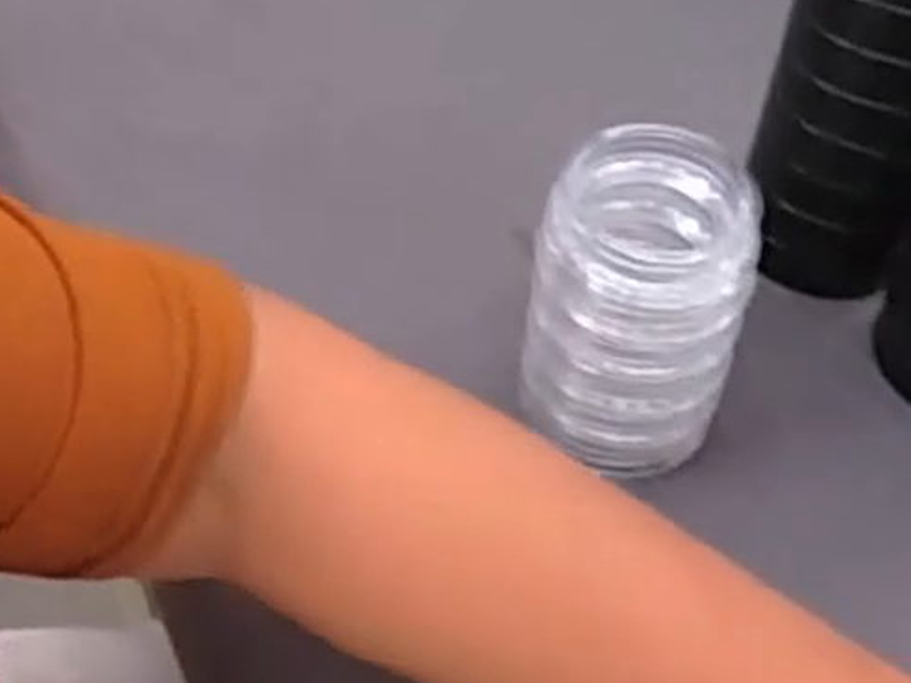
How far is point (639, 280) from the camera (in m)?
0.432
